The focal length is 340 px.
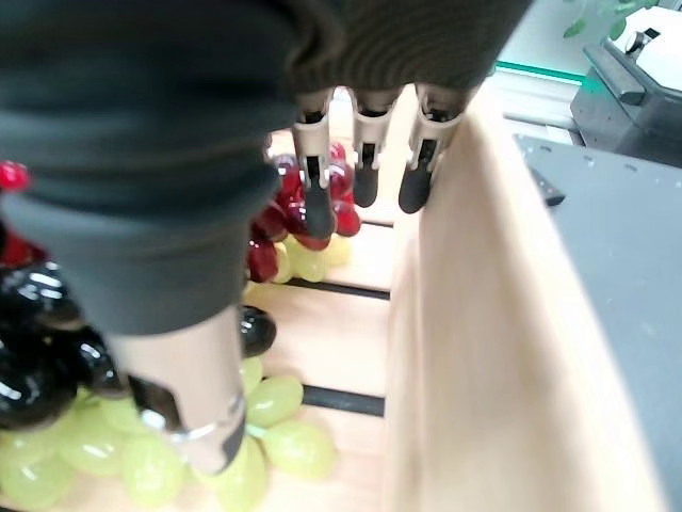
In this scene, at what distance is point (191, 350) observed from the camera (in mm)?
67

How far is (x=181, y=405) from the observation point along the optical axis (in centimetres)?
7.2

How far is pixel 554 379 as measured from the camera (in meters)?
0.06

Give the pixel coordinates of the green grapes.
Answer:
[140, 460]

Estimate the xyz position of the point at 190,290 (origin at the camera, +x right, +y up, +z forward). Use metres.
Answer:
(-0.024, -0.003, 0.060)

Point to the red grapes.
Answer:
(282, 176)

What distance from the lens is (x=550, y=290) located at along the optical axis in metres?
0.07

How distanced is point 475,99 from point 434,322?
85 mm

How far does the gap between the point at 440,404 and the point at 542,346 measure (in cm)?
5.4

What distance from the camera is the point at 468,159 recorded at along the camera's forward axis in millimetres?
117

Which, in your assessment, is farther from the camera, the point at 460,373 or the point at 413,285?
the point at 413,285

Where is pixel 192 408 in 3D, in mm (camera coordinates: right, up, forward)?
(-29, -29, 73)

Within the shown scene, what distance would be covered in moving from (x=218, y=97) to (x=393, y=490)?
16.2cm

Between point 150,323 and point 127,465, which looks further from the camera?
point 127,465

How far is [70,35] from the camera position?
38mm

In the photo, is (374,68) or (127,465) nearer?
(374,68)

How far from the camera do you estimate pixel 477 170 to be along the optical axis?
108 millimetres

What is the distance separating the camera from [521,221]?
8.6cm
